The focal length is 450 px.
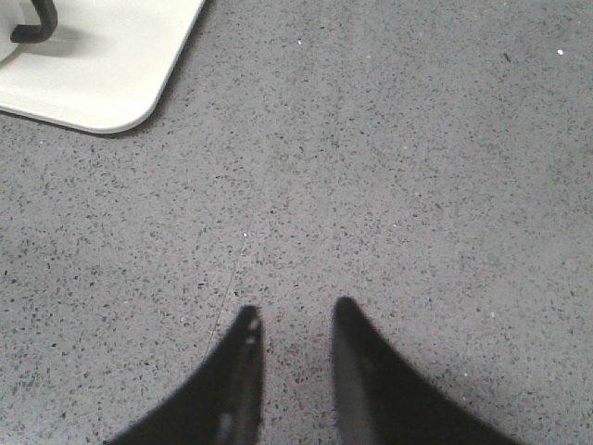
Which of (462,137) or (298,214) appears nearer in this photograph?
(298,214)

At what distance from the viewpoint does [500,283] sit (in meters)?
0.291

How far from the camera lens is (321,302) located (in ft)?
0.903

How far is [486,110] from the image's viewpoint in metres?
0.362

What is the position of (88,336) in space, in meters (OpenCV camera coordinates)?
(-0.118, 0.069, 0.255)

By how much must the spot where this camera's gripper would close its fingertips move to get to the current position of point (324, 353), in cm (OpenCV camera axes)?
(1.4, 4.9, 14.4)

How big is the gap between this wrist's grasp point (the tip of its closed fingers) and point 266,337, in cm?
15.2

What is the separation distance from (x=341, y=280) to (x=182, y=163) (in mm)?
135

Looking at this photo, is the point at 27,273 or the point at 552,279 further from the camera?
the point at 552,279

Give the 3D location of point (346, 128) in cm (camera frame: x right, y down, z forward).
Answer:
(3.5, -6.4, 34.1)

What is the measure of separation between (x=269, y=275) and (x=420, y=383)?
0.680 feet

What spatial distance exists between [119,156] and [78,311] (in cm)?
10.8

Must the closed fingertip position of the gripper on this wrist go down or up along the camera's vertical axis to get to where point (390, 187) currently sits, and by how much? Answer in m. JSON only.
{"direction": "up", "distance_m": 0.049}

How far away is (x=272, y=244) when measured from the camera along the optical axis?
0.955ft

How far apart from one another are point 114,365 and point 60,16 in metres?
0.286

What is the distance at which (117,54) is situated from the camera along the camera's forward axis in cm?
35.6

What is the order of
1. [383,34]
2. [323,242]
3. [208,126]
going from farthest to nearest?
1. [383,34]
2. [208,126]
3. [323,242]

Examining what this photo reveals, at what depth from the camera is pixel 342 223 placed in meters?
0.302

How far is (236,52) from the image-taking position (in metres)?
0.369

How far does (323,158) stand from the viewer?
326 mm

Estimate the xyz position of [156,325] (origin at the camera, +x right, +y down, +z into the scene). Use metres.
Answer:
(-0.082, 0.065, 0.261)

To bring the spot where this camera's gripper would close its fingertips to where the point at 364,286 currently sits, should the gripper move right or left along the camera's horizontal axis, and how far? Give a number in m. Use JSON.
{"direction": "right", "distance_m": 0.040}

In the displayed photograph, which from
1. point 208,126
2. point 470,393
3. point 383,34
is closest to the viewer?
point 470,393

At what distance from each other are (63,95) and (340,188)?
212mm

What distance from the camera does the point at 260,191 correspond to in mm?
309

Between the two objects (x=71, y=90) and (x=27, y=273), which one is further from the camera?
(x=71, y=90)

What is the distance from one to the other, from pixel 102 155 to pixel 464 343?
0.865 feet
